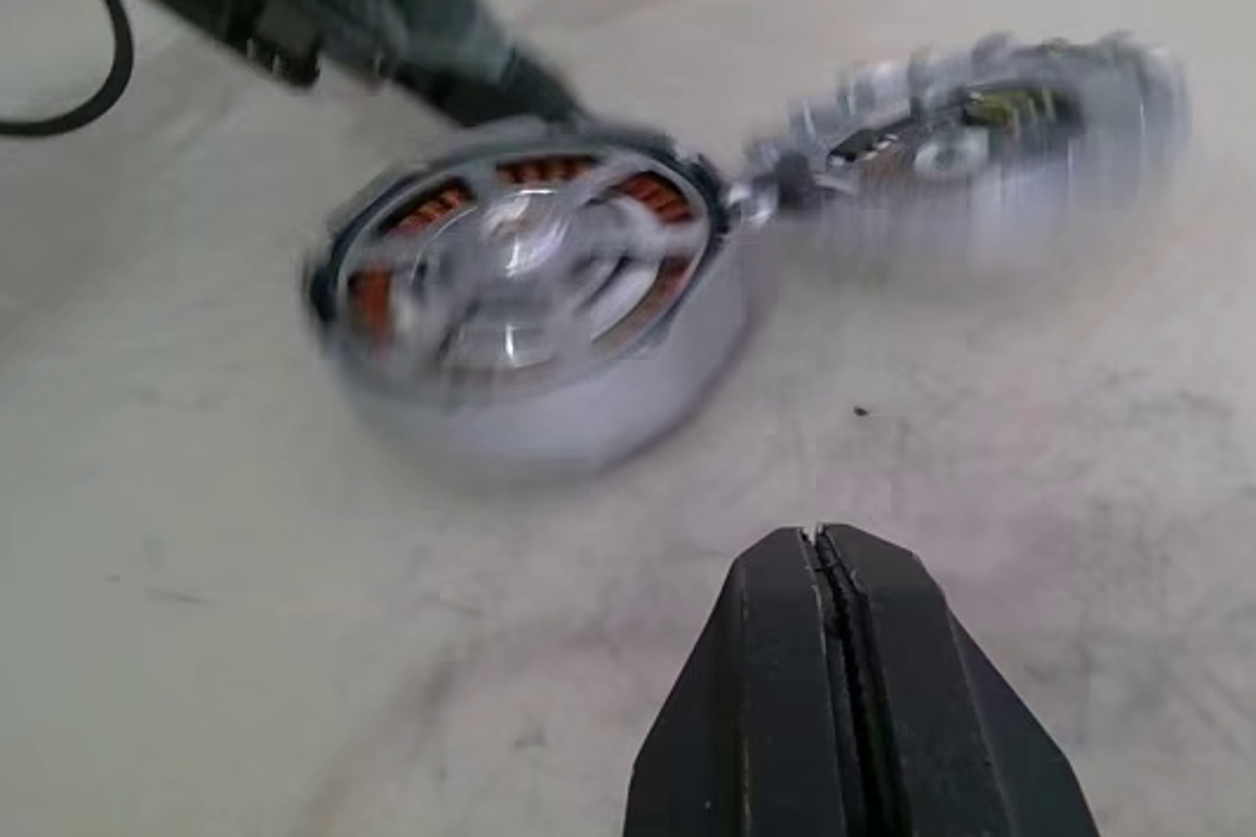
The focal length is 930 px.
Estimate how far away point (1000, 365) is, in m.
0.18
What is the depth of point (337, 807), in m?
0.15
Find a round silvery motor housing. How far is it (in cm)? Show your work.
Pixel: (530, 302)
Opposite edges: (354, 394), (722, 205)
Size in the image = √((722 - 354)² + (394 - 205)²) = 414 px
Real size ≈ 8.1 cm
Distance = focal length · real size / size in the image = 930 · 8.1 / 414 = 18.2 cm
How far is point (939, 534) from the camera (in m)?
0.16
